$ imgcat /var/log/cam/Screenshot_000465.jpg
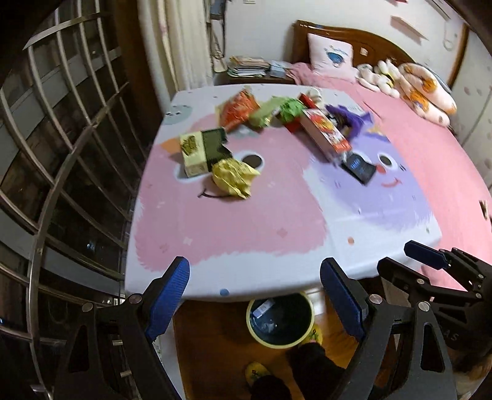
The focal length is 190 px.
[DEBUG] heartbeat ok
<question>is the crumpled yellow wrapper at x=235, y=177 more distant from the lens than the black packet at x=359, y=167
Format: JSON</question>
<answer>{"estimate": false}</answer>
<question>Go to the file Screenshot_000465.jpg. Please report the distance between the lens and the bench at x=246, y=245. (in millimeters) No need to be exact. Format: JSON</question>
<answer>{"estimate_mm": 282}</answer>
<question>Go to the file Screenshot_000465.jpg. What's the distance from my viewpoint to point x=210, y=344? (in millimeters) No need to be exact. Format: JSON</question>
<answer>{"estimate_mm": 709}</answer>
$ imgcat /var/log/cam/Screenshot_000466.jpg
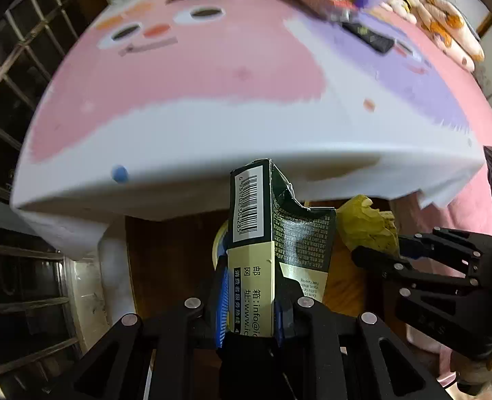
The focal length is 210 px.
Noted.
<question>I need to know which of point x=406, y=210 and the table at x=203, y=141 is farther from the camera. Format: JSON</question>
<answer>{"estimate": "point x=406, y=210"}</answer>
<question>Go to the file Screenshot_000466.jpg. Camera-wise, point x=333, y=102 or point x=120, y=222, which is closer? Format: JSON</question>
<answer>{"estimate": "point x=333, y=102"}</answer>
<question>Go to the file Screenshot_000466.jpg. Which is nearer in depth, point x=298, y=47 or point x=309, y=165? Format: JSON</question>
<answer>{"estimate": "point x=309, y=165"}</answer>
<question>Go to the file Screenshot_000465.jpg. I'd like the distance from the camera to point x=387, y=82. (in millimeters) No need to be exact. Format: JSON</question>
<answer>{"estimate_mm": 1042}</answer>
